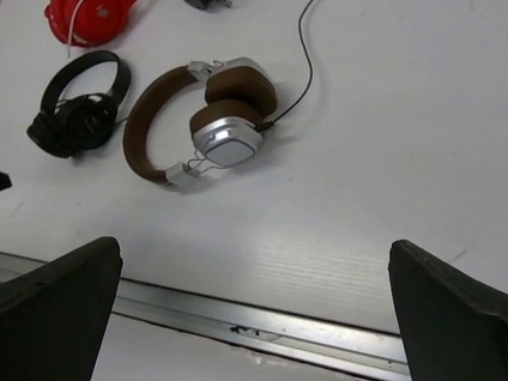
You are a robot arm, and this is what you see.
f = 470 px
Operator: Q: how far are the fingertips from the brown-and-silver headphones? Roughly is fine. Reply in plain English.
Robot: That's about 375 mm.
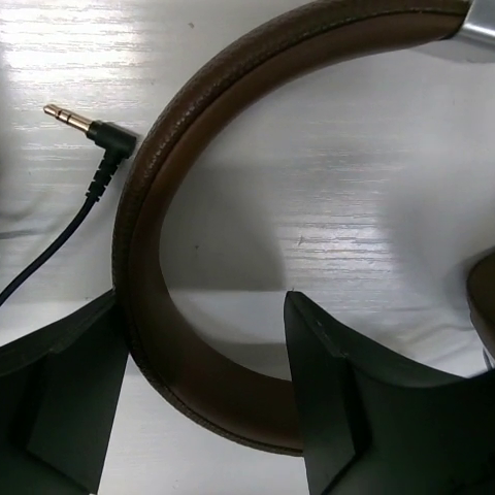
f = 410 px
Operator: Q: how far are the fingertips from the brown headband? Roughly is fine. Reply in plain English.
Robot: That's about 44 mm.
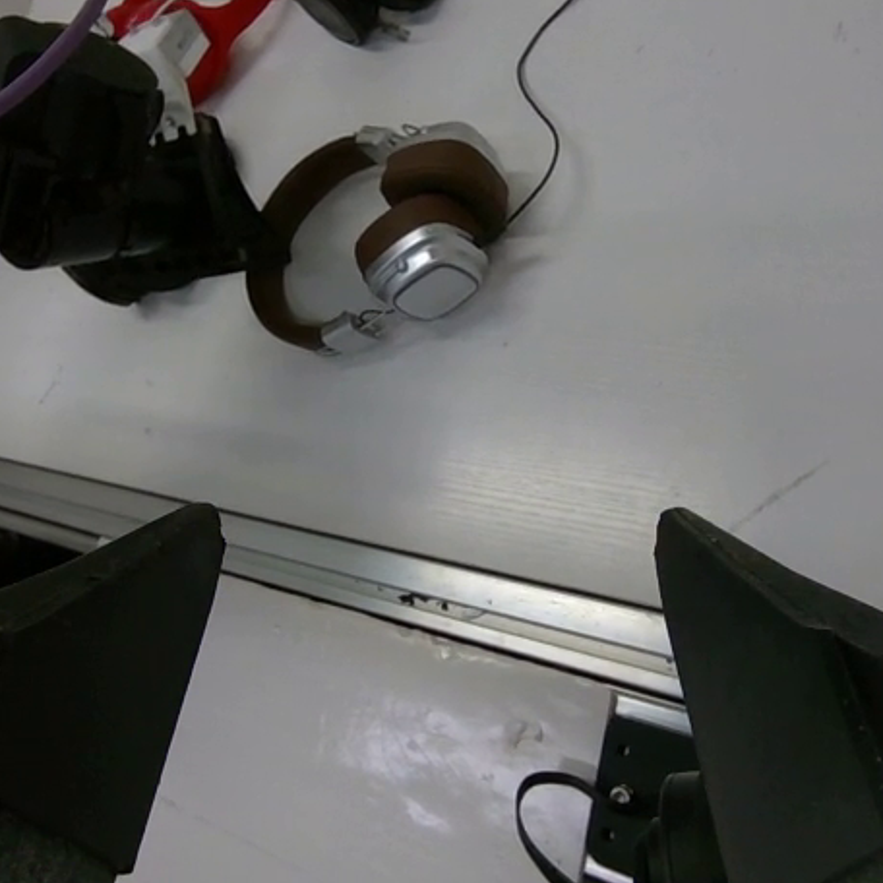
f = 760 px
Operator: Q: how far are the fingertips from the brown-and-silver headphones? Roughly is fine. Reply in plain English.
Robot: That's about 310 mm.
